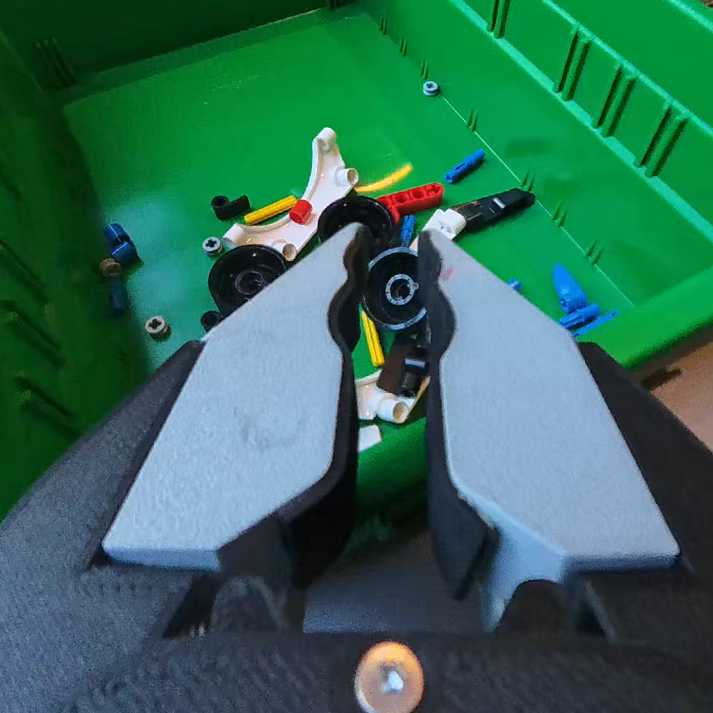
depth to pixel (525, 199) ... 23.8 centimetres
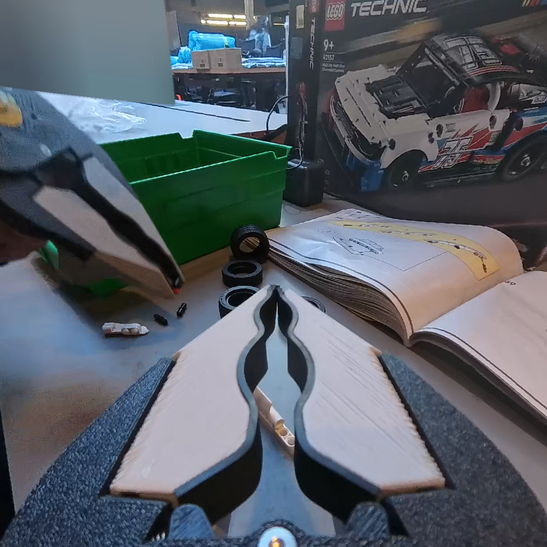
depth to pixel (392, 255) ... 34.4 centimetres
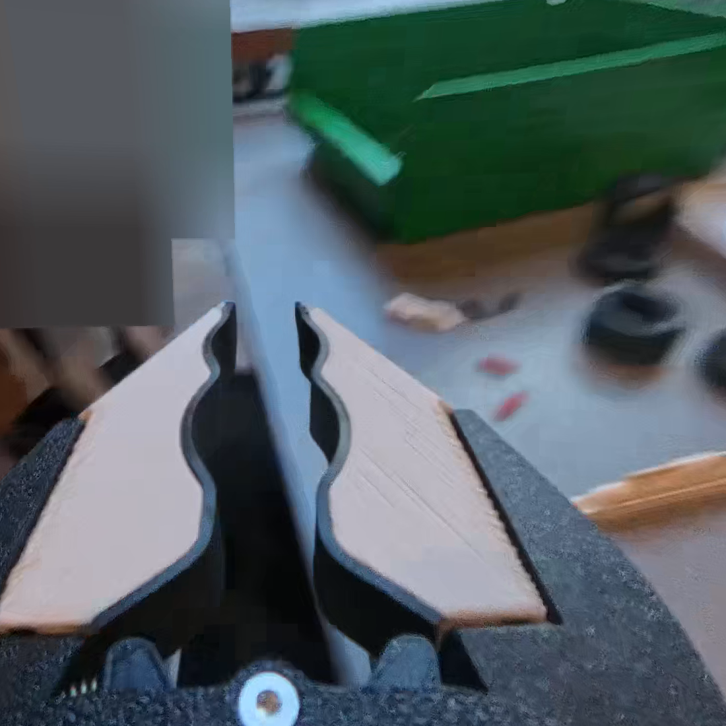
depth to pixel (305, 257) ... 36.2 centimetres
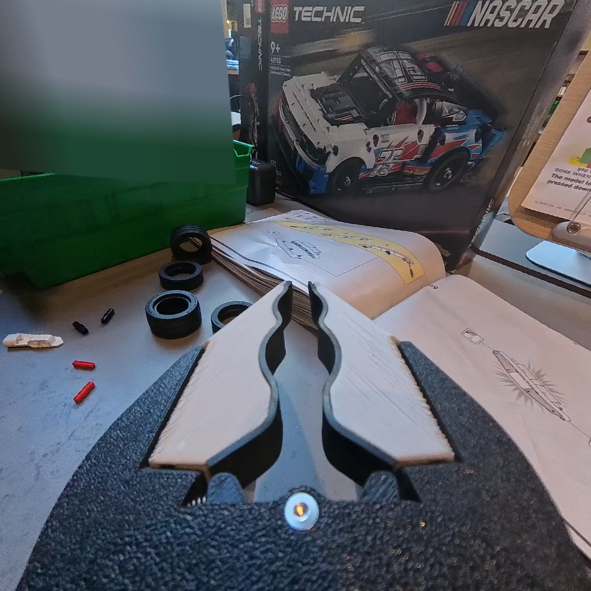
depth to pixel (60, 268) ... 30.6 centimetres
